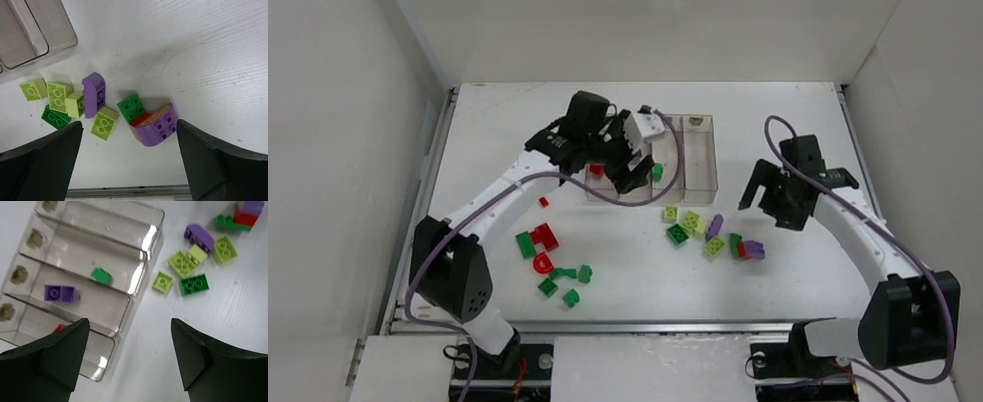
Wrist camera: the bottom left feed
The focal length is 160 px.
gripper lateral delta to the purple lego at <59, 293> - Left: 138 mm.
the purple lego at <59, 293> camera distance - 310 mm.
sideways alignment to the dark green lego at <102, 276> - Left: 56 mm.
